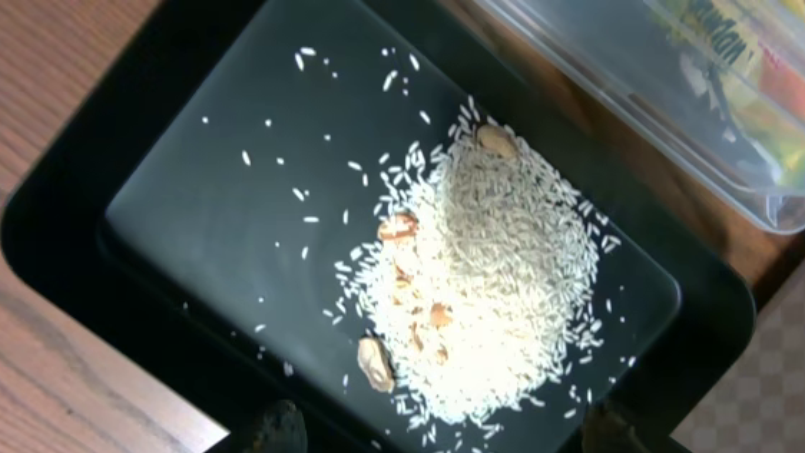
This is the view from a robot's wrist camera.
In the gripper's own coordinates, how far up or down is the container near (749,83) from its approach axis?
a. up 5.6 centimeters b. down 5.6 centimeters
a. up 5.6 centimeters

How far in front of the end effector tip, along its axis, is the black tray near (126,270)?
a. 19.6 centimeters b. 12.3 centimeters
b. 12.3 centimeters

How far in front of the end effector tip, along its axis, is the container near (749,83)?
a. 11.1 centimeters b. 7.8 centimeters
a. 11.1 centimeters

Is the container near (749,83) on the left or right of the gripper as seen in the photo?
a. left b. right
b. right

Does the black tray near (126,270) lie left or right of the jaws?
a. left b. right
a. left

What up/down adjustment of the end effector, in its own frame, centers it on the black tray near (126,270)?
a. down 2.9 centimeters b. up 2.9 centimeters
a. down 2.9 centimeters

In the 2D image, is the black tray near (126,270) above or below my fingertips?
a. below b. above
b. above

